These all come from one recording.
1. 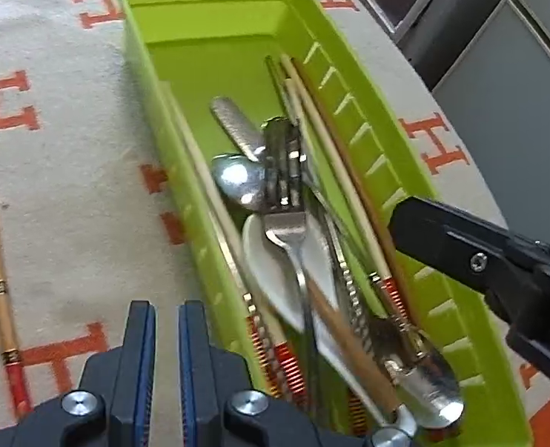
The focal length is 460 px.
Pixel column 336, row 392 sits 0.198 m from the camera.
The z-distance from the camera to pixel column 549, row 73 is 0.515 m.
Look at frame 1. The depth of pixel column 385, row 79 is 0.313 m.
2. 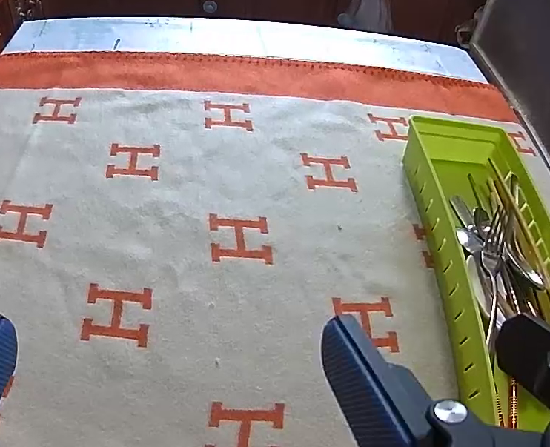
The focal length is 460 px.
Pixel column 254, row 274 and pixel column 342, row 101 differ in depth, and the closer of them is pixel column 254, row 274.
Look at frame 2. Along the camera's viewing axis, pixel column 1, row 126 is 0.389 m out.
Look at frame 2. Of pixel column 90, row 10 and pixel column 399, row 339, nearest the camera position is pixel column 399, row 339.
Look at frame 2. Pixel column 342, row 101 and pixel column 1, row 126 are 0.362 m apart.
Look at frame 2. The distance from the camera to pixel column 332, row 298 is 0.332 m.
